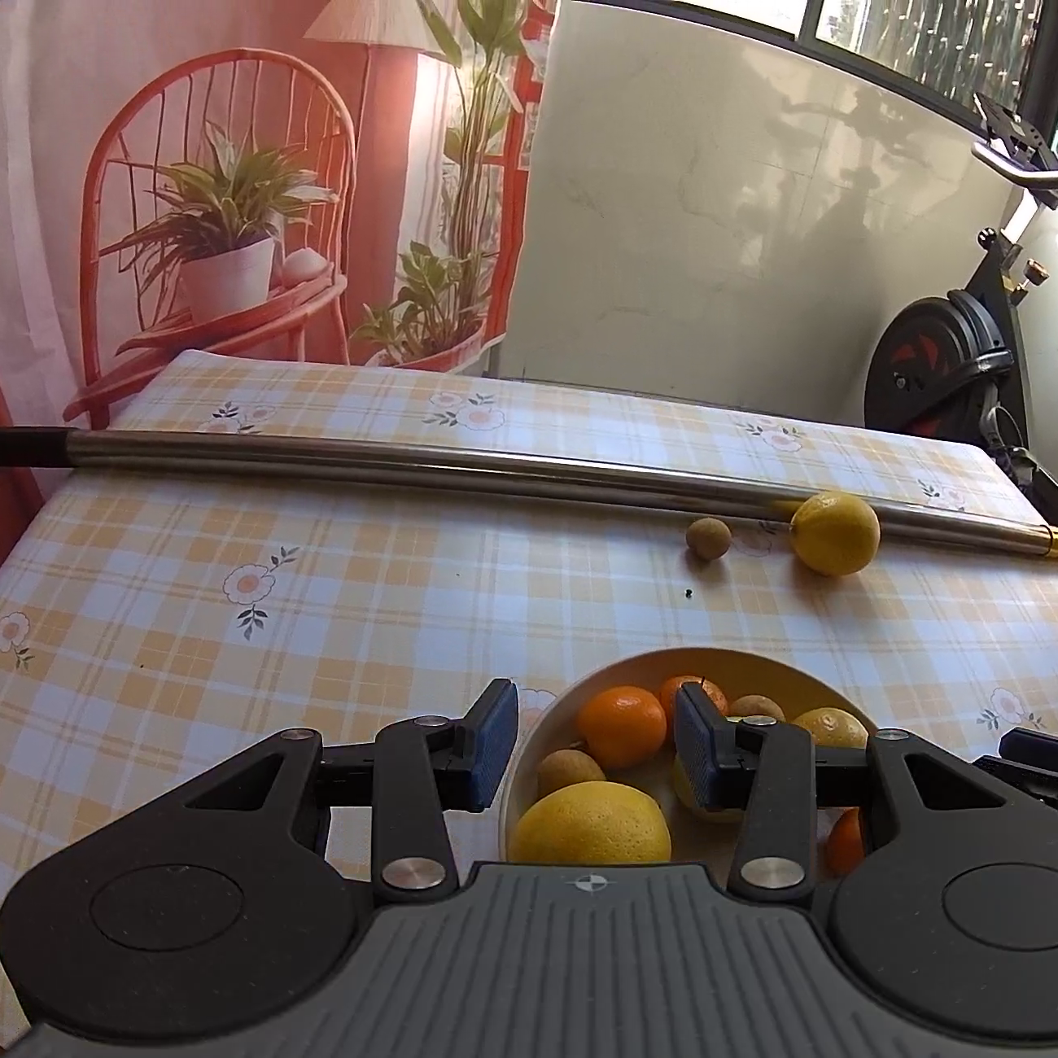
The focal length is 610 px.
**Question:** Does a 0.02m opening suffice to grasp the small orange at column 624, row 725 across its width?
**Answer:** nope

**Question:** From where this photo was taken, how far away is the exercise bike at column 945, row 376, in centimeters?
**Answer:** approximately 112cm

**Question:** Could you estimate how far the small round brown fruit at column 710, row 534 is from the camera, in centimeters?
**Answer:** approximately 38cm

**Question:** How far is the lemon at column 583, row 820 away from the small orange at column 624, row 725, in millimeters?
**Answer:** approximately 61mm

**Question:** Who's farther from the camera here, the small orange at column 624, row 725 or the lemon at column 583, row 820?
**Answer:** the small orange

